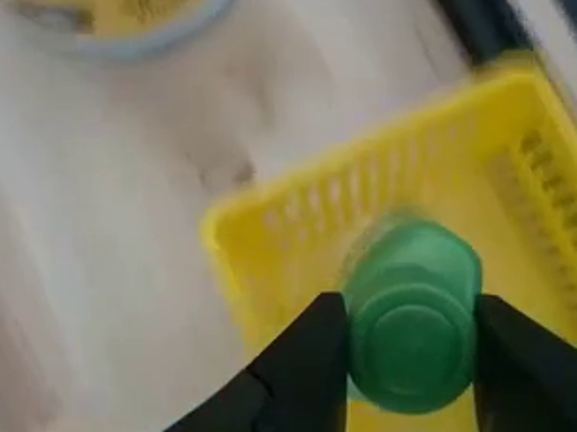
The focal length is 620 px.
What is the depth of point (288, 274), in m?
0.22
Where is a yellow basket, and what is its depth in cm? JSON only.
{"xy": [484, 164], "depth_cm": 22.7}
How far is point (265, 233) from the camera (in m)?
0.20
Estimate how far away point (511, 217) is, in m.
0.23
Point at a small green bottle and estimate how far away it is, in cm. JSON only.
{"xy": [412, 288], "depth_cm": 9.6}
